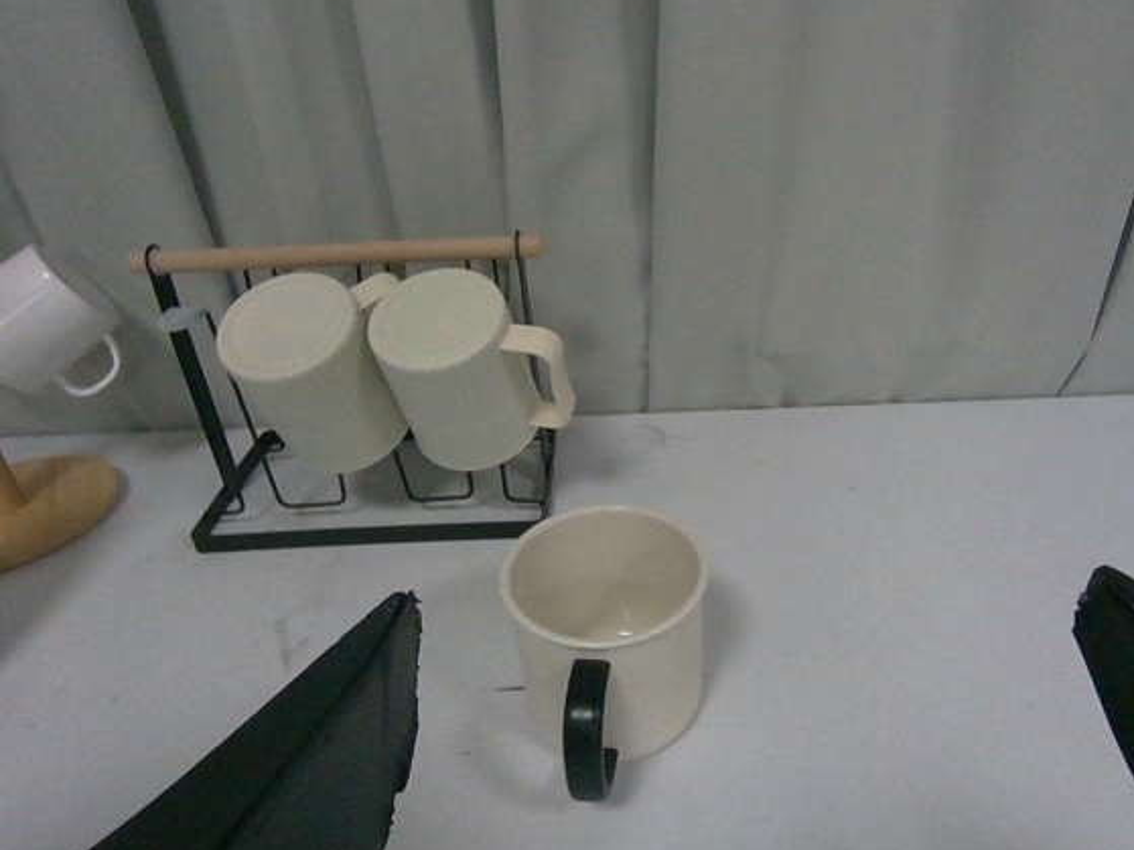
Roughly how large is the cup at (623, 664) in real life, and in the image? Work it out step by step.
True span ≈ 12.0 cm
Edge pixels: (586, 507), (646, 756)
Span in pixels = √((646 - 586)² + (756 - 507)²) = 256 px
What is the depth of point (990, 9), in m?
0.463
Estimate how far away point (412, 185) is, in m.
0.511
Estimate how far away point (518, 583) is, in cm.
37.3
